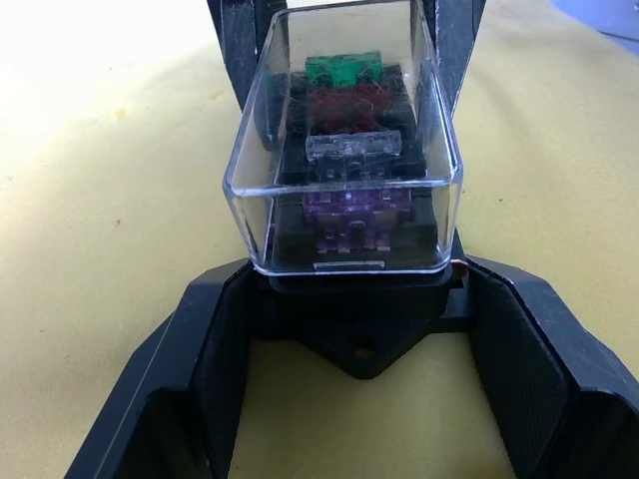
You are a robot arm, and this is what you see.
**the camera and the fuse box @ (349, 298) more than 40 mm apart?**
yes

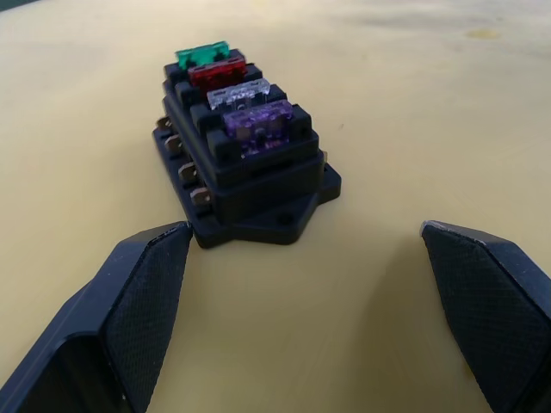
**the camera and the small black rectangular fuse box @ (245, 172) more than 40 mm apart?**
yes

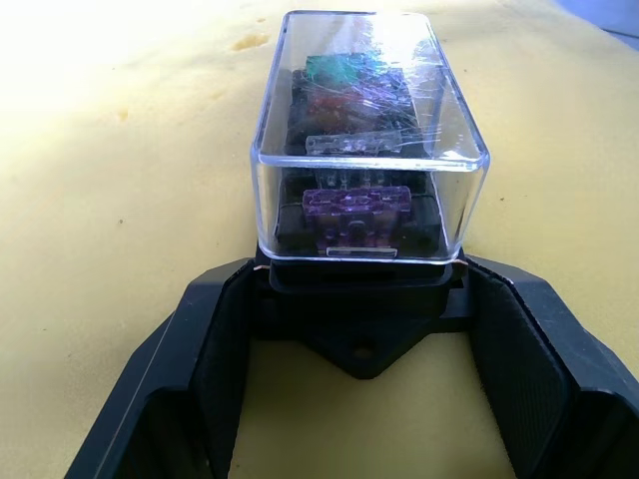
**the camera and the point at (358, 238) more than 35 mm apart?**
yes

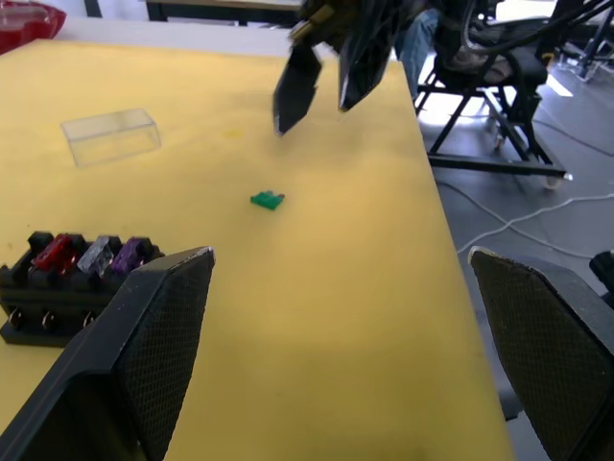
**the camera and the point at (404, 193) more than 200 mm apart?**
yes

